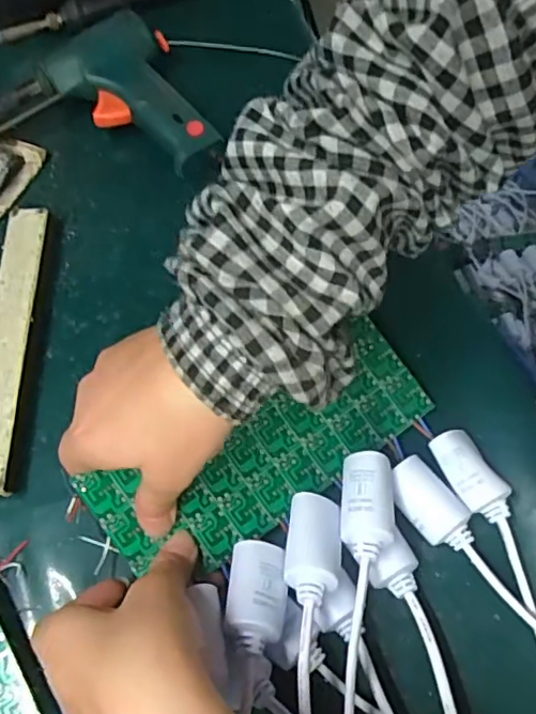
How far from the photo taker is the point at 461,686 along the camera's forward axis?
293mm

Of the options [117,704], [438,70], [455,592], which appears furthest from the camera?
[455,592]

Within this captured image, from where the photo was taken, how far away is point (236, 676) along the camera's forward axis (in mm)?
271

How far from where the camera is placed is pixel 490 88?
0.787 feet

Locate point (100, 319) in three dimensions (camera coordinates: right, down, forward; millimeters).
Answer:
(-111, -25, 406)

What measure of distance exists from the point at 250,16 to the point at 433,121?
0.392 metres

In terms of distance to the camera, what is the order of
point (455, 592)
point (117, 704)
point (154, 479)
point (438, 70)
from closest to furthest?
point (117, 704) → point (438, 70) → point (154, 479) → point (455, 592)

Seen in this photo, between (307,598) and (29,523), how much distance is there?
0.170 metres

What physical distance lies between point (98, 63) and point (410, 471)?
1.211ft

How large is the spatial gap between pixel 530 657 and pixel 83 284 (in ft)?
1.126

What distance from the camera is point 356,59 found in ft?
0.793

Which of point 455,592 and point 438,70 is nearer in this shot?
point 438,70

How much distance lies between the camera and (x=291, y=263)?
247 mm

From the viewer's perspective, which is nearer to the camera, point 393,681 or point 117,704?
point 117,704

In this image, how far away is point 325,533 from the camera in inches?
11.92

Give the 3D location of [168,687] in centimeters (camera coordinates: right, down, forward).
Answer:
(-3.4, 11.4, 20.3)

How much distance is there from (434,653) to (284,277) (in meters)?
0.192

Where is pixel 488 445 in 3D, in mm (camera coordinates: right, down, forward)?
(125, 51, 354)

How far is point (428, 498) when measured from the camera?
32.3cm

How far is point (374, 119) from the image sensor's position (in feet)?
0.788

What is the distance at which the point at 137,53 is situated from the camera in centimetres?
47.2

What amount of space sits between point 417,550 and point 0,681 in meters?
0.223

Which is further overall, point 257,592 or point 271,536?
point 271,536
